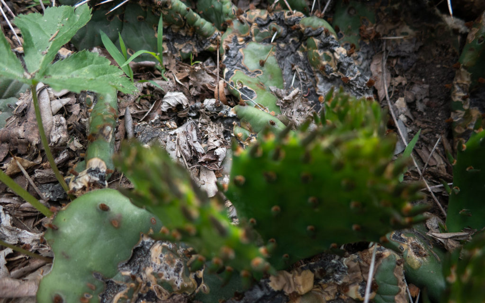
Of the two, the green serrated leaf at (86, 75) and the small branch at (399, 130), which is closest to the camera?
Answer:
The green serrated leaf.
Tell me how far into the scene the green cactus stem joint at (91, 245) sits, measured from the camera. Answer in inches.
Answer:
7.1 in.
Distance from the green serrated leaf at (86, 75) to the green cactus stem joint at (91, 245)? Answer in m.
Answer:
0.096 m.
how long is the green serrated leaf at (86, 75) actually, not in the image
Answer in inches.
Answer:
2.1 in.
